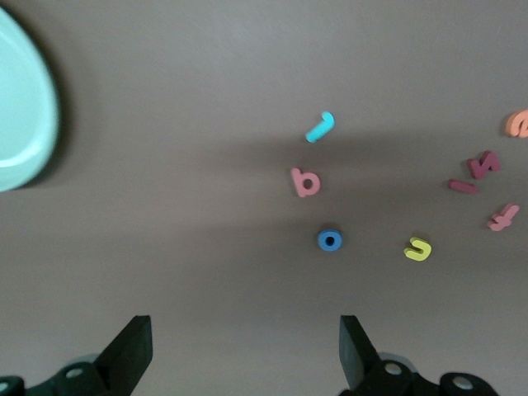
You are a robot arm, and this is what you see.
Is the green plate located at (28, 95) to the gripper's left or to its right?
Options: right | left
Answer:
left
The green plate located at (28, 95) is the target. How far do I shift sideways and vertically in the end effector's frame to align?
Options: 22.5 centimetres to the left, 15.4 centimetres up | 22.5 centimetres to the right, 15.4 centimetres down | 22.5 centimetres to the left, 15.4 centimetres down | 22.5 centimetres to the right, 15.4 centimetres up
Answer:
22.5 centimetres to the left, 15.4 centimetres up
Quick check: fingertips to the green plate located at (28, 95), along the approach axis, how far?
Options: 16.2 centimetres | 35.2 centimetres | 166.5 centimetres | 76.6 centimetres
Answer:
16.2 centimetres
